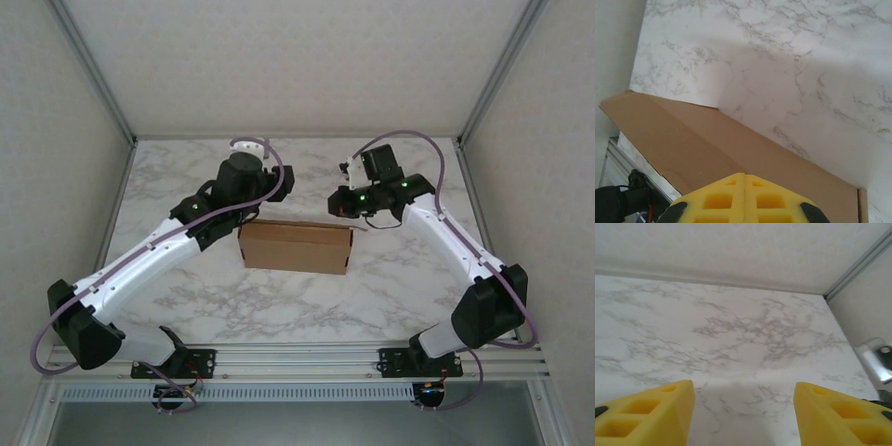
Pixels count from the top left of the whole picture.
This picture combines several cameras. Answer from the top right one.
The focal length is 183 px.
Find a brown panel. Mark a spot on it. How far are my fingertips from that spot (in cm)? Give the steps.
Where the fingertips would meet: at (744, 183), depth ≈ 9.3 cm
Brown panel: at (710, 152), depth ≈ 16.9 cm
Ahead = object depth − fingertip depth = 16.9 − 9.3 = 7.6 cm
Right of the fingertips ≈ -3.1 cm
Down from the fingertips ≈ 0.1 cm
Straight-line distance = √(ahead² + right² + down²) = √(7.6² + (-3.1)² + 0.1²) = 8.2 cm
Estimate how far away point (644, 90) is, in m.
0.554
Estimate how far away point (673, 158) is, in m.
0.156
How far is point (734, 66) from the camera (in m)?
0.363
